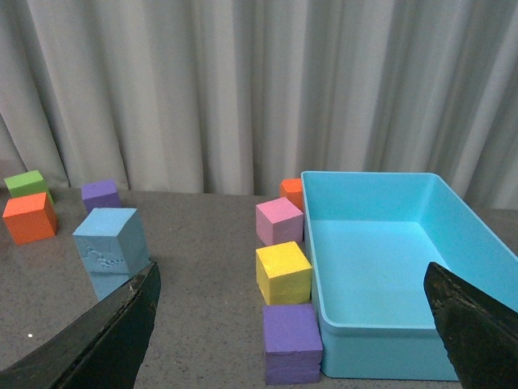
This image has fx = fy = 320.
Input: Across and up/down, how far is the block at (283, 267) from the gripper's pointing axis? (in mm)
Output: Right 22 millimeters and down 216 millimeters
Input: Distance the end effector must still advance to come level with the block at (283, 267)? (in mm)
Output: Approximately 240 millimeters
